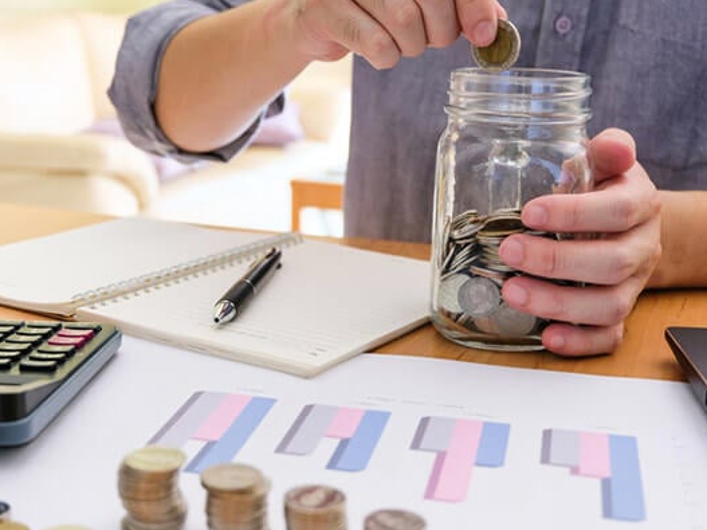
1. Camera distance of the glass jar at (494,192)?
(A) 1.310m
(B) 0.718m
(B) 0.718m
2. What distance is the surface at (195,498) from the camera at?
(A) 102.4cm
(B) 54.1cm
(B) 54.1cm
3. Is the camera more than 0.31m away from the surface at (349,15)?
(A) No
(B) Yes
(B) Yes
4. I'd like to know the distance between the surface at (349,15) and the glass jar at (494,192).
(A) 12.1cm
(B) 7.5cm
(A) 12.1cm
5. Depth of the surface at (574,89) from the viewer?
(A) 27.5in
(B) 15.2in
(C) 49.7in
(A) 27.5in
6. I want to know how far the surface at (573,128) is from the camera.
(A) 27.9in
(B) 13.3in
(A) 27.9in
